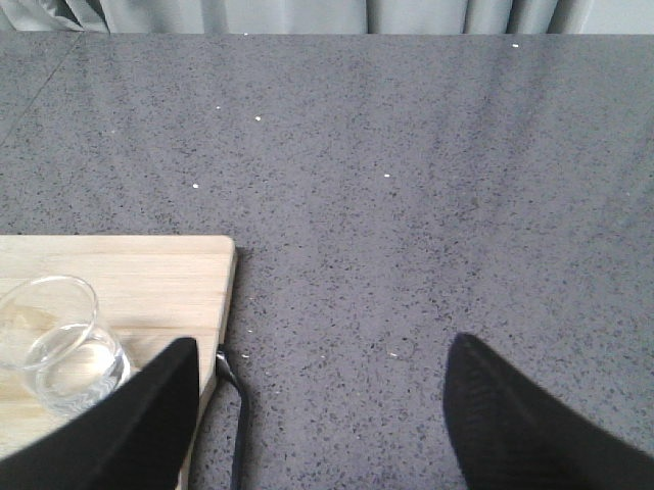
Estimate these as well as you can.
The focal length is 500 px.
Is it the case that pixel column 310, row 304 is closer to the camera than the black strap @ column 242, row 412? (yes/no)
No
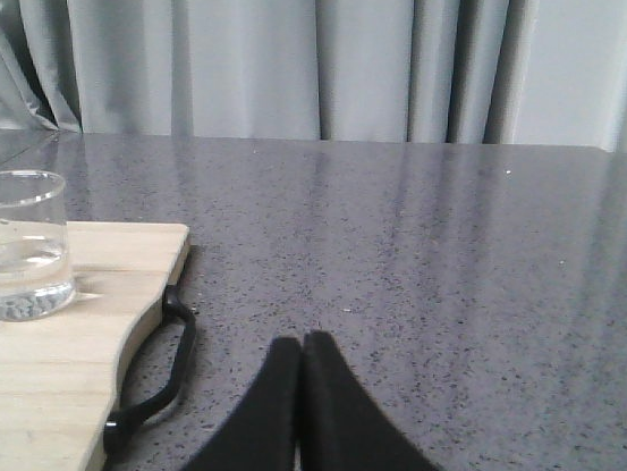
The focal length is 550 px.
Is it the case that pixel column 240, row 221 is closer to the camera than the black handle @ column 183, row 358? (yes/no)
No
